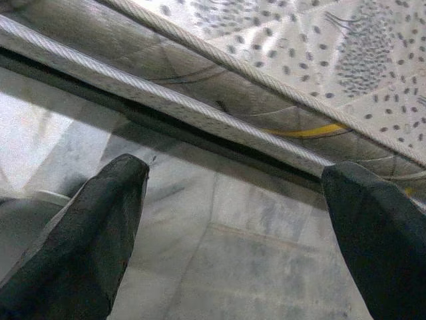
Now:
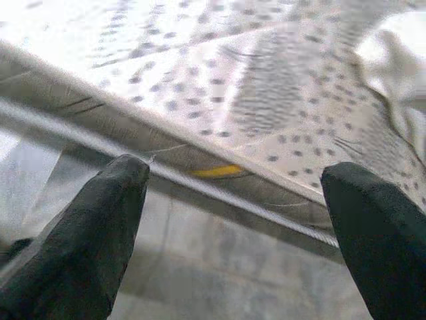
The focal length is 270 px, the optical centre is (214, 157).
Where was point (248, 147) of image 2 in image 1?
[348, 107]
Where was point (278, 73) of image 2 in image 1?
[372, 36]
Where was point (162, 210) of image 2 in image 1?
[208, 183]
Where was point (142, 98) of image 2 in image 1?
[262, 63]
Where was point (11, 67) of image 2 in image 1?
[156, 39]
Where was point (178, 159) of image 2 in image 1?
[282, 121]
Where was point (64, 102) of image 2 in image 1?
[193, 70]
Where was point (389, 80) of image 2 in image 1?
out of view
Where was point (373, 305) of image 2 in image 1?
on the gripper
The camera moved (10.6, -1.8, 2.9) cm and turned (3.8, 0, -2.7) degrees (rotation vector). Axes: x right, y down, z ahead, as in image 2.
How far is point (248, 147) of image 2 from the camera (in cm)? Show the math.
Match in image 1: (348, 107)
Lens distortion: small
Corrected for the turn = (348, 107) rotated by (-3.8, 0, 2.7) degrees = (349, 132)
Disparity in x = 349 - 248 = 101 px
Pixels from centre = 349 - 214 = 135 px
Depth = (focal length × move right - pixels from centre × move ahead) / disparity = (270 × 10.6 - 135 × 2.9) / 101 = (2862 - 391.5) / 101 = 2470.5 / 101 = 24.5 cm
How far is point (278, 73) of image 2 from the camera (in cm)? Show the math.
Match in image 1: (372, 36)
Lens distortion: small
Corrected for the turn = (372, 36) rotated by (-3.8, 0, 2.7) degrees = (373, 64)
Disparity in x = 373 - 278 = 95 px
Pixels from centre = 373 - 214 = 159 px
Depth = (focal length × move right - pixels from centre × move ahead) / disparity = (270 × 10.6 - 159 × 2.9) / 95 = (2862 - 461.1) / 95 = 2400.9 / 95 = 25.3 cm
